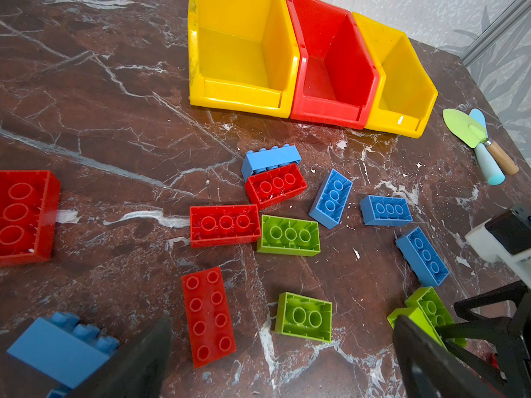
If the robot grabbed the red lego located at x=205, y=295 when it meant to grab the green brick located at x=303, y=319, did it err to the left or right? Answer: left
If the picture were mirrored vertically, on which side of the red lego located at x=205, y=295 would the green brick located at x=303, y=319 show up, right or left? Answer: right
